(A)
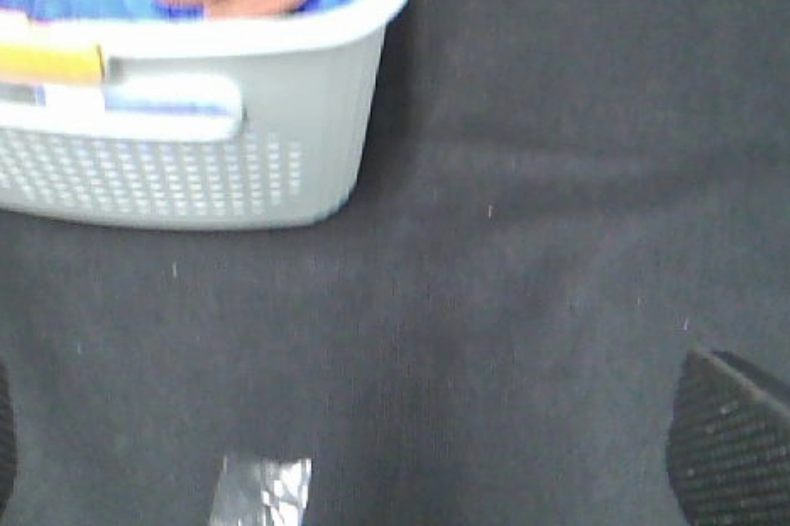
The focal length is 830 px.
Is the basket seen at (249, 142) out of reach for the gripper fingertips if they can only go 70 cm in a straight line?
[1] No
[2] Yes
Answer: 1
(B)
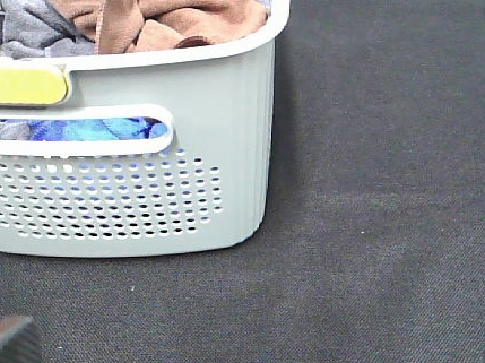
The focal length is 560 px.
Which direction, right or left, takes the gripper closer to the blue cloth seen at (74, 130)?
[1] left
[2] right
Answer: 1
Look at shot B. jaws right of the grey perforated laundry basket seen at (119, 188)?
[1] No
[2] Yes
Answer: 2
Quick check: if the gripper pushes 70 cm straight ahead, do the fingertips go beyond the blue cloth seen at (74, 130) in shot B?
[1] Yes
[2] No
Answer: 1
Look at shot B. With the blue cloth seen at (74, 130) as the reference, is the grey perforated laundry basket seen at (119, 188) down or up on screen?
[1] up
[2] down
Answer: 2
